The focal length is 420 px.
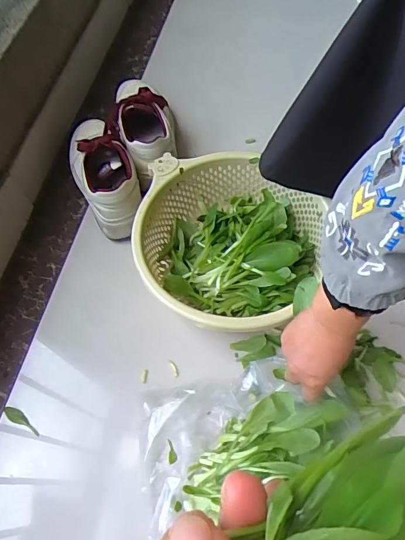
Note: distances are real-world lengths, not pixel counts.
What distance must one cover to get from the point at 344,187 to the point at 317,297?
122mm

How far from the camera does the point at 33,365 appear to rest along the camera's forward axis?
49.39 inches

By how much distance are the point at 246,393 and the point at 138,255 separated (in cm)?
23.6

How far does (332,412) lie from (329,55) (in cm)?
39.2

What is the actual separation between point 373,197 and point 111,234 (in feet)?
1.58

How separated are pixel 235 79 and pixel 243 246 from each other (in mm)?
852

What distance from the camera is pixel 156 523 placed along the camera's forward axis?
1.627 ft

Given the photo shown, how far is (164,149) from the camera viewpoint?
0.72 m

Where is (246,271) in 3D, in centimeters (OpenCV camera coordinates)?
(6.2, 0.2, 58.9)

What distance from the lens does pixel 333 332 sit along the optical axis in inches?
17.06

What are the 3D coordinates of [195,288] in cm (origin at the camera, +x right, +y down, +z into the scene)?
(-1.1, 2.7, 61.9)

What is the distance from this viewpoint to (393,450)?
0.429ft

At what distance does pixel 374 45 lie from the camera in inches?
15.30

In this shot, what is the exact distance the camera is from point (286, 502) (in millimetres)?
115

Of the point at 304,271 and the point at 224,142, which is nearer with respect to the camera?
the point at 304,271

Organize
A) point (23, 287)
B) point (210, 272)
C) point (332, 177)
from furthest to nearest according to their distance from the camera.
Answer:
point (23, 287) > point (210, 272) > point (332, 177)

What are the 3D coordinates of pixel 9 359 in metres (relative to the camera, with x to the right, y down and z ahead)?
(-0.292, 0.136, 0.633)

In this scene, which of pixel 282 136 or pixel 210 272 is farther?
pixel 210 272

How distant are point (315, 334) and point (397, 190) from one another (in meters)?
0.20

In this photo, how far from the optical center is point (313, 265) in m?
0.63

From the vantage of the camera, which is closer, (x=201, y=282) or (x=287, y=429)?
(x=287, y=429)

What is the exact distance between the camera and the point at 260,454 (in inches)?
19.09

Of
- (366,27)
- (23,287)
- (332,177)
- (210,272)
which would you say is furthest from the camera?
(23,287)
